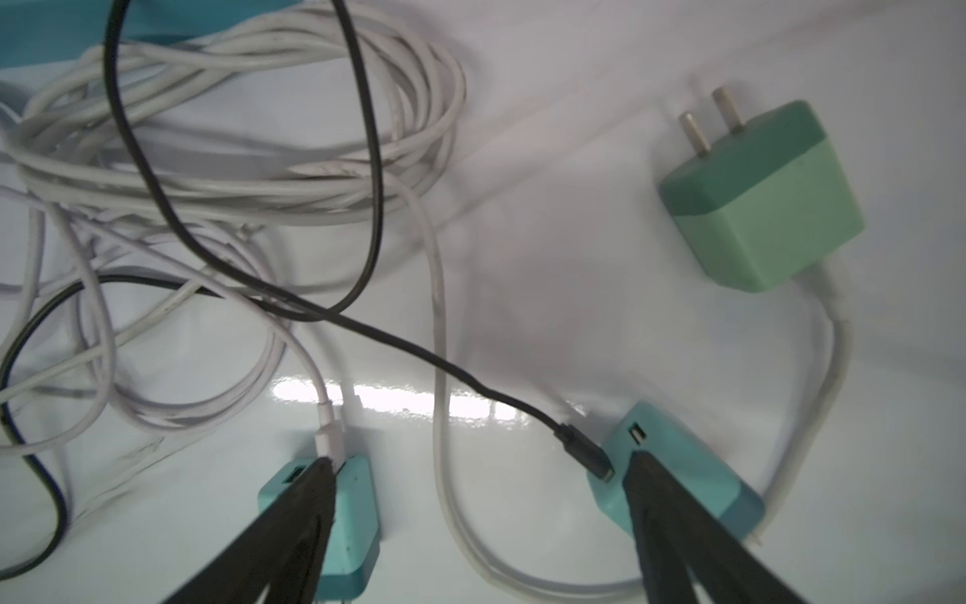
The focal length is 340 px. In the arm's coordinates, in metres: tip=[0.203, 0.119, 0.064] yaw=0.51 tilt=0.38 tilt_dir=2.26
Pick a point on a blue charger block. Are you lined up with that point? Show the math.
Blue charger block: pixel (675, 439)
Spot straight below the gripper: (482, 400)
Error right in the picture ≈ 0.073 m
Error up in the picture ≈ -0.004 m
Picture right, in the arm's axes = (cos(yaw), sin(yaw)) = (cos(0.51), sin(0.51)) = (0.873, 0.488)
Picture up, in the arm's axes = (-sin(yaw), cos(yaw)) = (-0.488, 0.873)
Move = error right * picture right + error up * picture up = 0.073 * (0.873, 0.488) + (-0.004) * (-0.488, 0.873) = (0.066, 0.032) m
Goal = tip + move = (0.203, 0.119) + (0.066, 0.032) = (0.269, 0.151) m
Length of the move = sqrt(0.066^2 + 0.032^2) = 0.073 m
Lined up (within 0.02 m)? 0.073 >= 0.02, so no
